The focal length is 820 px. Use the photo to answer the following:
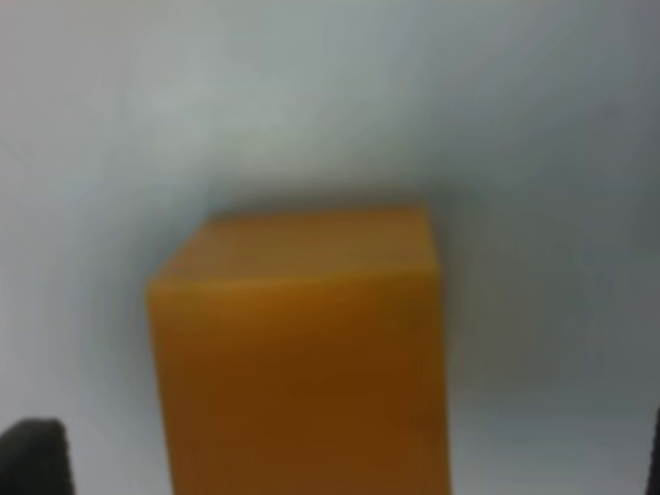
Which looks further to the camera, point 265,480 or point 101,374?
point 101,374

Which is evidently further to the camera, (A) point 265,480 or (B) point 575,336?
(B) point 575,336

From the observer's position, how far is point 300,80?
0.141 meters

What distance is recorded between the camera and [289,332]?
11.0 centimetres

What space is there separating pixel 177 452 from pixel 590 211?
3.14 inches

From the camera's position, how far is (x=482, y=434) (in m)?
0.153

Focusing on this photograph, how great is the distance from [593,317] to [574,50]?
0.153 feet

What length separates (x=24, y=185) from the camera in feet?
0.485

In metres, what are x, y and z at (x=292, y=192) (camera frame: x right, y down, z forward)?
(-0.007, -0.010, 0.145)

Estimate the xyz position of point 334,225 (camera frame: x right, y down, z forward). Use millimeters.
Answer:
(1, -4, 135)

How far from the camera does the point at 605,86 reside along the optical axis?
138 millimetres

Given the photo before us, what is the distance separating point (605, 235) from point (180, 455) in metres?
0.080

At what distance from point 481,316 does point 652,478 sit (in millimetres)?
40

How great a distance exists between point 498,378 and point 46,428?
0.259 feet

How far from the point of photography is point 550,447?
15.3 centimetres

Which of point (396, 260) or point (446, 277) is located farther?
point (446, 277)

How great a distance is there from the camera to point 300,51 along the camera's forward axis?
13.9 centimetres

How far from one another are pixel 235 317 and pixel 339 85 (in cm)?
5.0

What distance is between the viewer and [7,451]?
105 millimetres

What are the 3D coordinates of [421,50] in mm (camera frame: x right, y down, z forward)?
(15, -33, 138)

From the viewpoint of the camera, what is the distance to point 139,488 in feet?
0.524
